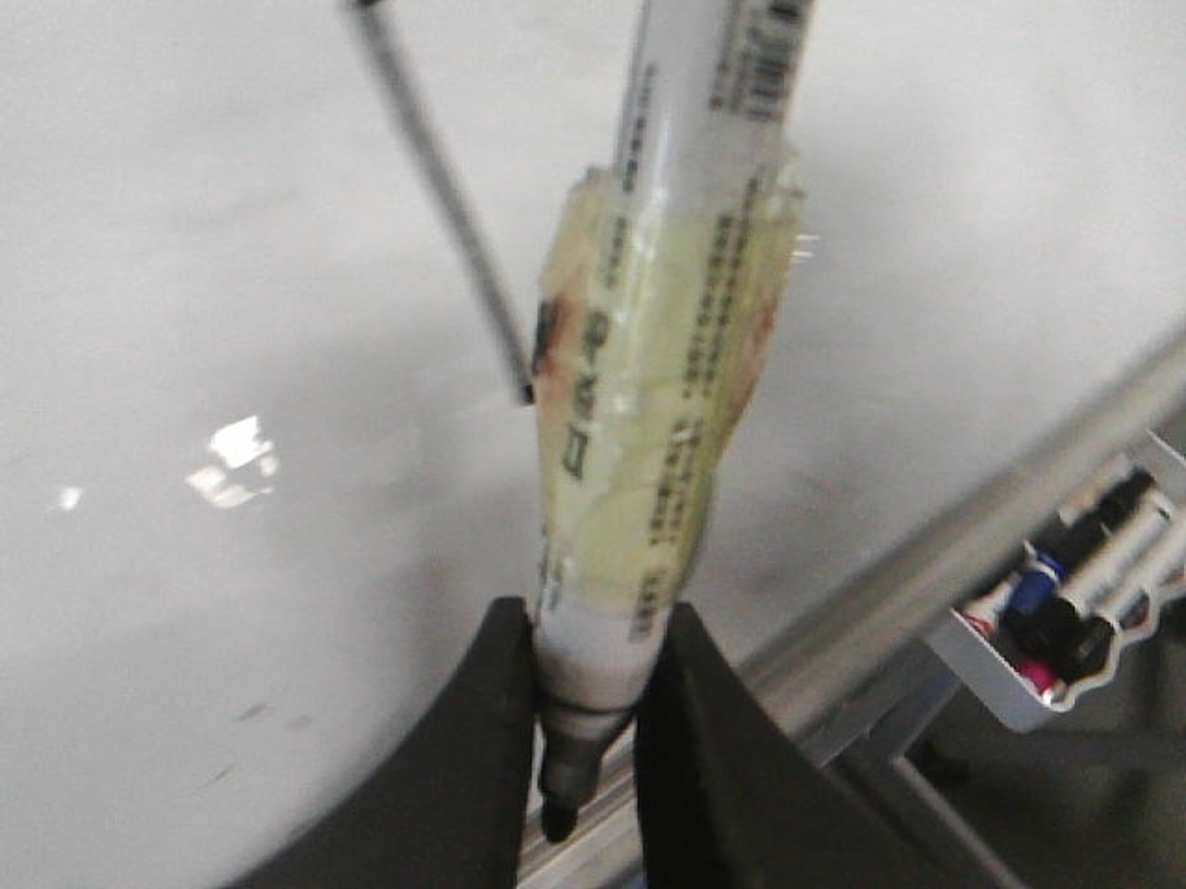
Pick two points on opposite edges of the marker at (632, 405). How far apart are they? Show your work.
Actual size ≈ 2.2 cm
Edge pixels: (532, 375), (732, 436)
Size in pixels = √((732 − 532)² + (436 − 375)²) = 209 px
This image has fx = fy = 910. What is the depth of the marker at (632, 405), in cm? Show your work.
Distance = focal length × actual size ÷ size in pixels = 910 × 2.2 ÷ 209 = 9.6 cm
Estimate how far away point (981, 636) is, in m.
0.40
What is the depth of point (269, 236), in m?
0.13
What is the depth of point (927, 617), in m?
0.21
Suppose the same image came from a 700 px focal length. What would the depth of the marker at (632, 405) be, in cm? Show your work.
Distance = focal length × actual size ÷ size in pixels = 700 × 2.2 ÷ 209 = 7.4 cm
